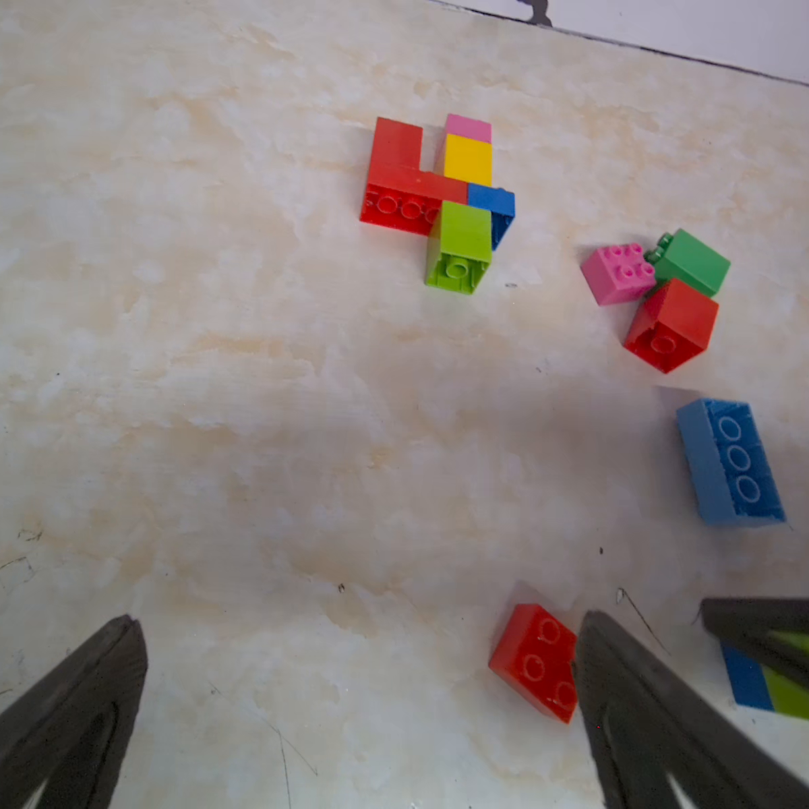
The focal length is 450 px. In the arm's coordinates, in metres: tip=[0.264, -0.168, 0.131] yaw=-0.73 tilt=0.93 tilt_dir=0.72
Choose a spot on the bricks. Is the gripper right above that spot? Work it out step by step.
Bricks: pixel (462, 240)
Spot straight below the gripper: (312, 633)
Gap right in the picture ≈ 0.079 m
Gap up in the picture ≈ 0.193 m
Picture right, in the arm's axes = (cos(yaw), sin(yaw)) = (cos(-0.73), sin(-0.73)) = (0.745, -0.667)
Picture up, in the arm's axes = (-sin(yaw), cos(yaw)) = (0.667, 0.745)
Move = gap right × picture right + gap up × picture up = 0.079 × (0.745, -0.667) + 0.193 × (0.667, 0.745) = (0.188, 0.091) m
New position = tip + move = (0.264, -0.168) + (0.188, 0.091) = (0.452, -0.077) m
Distance to move = √(0.188² + 0.091²) = 0.209 m
Lined up (within 0.02 m)? 0.209 ≥ 0.02, so no
